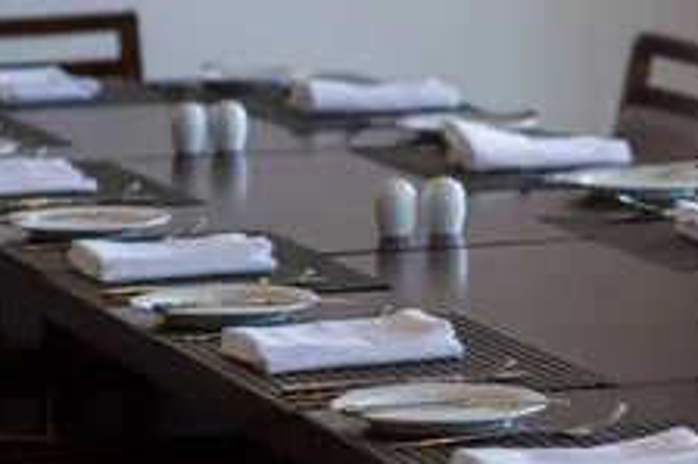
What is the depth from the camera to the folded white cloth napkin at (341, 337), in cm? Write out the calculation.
Edge pixels: (222, 353), (456, 331)
Physical span across the view ≈ 23.2 cm
Apparent span = √((456 − 222)² + (353 − 331)²) = 235 px
Focal length ≈ 2820 px
Distance from the camera = focal length × physical span / apparent span = 2820 × 23.2 / 235 = 278.4 cm
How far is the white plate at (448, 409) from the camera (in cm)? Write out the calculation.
Edge pixels: (346, 407), (548, 407)
Physical span across the view ≈ 18.0 cm
Apparent span = 548 − 346 = 202 px
Distance from the camera = focal length × physical span / apparent span = 2820 × 18.0 / 202 = 251.3 cm
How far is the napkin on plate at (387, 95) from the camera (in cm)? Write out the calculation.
Edge pixels: (289, 95), (461, 95)
Physical span across the view ≈ 29.4 cm
Apparent span = 461 − 289 = 172 px
Distance from the camera = focal length × physical span / apparent span = 2820 × 29.4 / 172 = 482.0 cm
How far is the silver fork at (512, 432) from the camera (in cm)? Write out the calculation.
Edge pixels: (398, 447), (628, 404)
Physical span across the view ≈ 20.4 cm
Apparent span = √((628 − 398)² + (447 − 404)²) = 234 px
Distance from the camera = focal length × physical span / apparent span = 2820 × 20.4 / 234 = 245.8 cm
